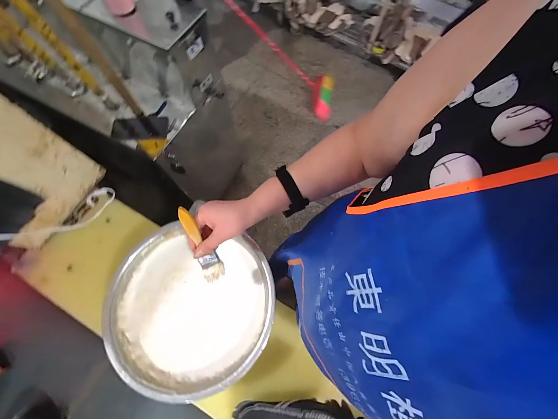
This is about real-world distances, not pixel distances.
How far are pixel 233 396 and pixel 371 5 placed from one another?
2770 mm

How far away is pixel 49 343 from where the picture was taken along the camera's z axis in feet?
1.955

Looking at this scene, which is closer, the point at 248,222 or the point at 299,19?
the point at 248,222

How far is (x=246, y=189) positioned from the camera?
150.4 cm

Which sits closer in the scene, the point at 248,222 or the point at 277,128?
the point at 248,222

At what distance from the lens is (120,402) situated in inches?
21.94

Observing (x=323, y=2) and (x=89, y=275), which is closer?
(x=89, y=275)

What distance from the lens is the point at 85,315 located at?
1.805ft

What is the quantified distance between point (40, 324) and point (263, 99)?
1.730 meters

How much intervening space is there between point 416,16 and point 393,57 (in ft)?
1.093

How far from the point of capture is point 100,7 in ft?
2.543

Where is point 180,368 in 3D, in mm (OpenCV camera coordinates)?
(-199, 320, 476)

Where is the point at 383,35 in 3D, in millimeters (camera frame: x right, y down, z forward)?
(722, -1207, 1640)

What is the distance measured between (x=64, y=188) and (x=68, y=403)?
0.497 meters

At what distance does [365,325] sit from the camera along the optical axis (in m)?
0.213

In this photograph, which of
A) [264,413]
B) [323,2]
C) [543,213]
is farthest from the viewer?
[323,2]

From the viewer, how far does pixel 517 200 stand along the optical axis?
130 millimetres

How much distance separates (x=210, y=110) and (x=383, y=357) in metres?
1.546

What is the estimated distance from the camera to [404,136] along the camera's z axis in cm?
23.7

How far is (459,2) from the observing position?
1304 mm

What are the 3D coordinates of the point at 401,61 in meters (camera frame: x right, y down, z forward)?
(0.880, -1.070, 1.707)

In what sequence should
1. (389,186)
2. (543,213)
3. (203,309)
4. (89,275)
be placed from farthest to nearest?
(89,275)
(203,309)
(389,186)
(543,213)

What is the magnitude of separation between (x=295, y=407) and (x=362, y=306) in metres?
0.330
